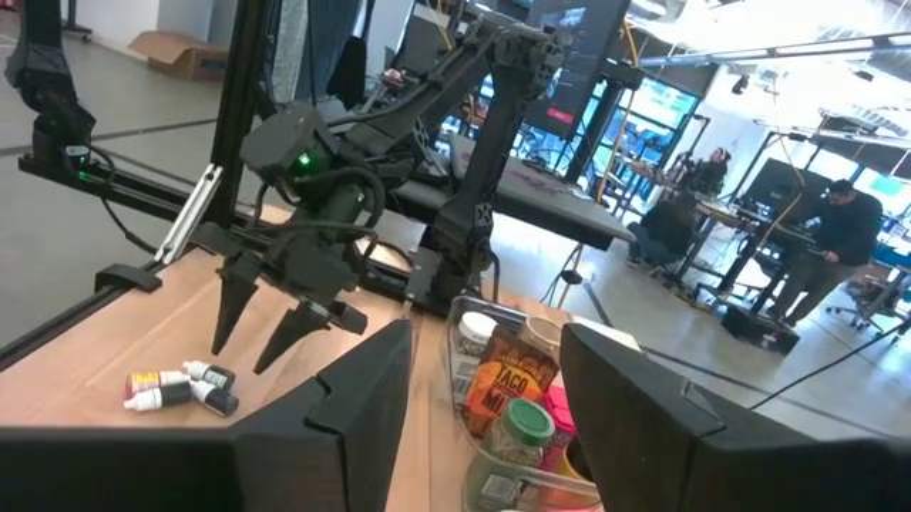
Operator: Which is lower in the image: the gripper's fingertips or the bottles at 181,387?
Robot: the bottles at 181,387
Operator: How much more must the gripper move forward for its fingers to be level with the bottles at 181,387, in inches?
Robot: 9.6 inches
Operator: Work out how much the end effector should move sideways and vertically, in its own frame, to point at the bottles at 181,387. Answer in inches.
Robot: left: 9.8 inches / down: 7.6 inches
